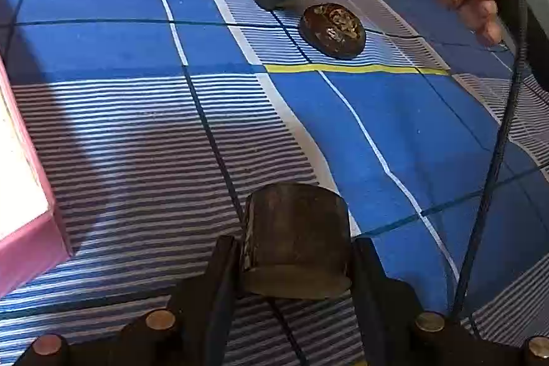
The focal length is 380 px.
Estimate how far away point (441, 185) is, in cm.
18.6
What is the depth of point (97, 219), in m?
0.116
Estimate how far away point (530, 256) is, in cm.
17.5
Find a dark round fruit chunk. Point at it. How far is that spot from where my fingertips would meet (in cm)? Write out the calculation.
Where the fingertips would meet: at (291, 247), depth ≈ 13.1 cm
Dark round fruit chunk: at (327, 27), depth ≈ 23.3 cm
Ahead = object depth - fingertip depth = 23.3 - 13.1 = 10.2 cm
Right of the fingertips ≈ 2.2 cm
Down from the fingertips ≈ -11.1 cm
Straight-line distance = sqrt(ahead^2 + right^2 + down^2) = sqrt(10.2^2 + 2.2^2 + (-11.1)^2) = 15.2 cm
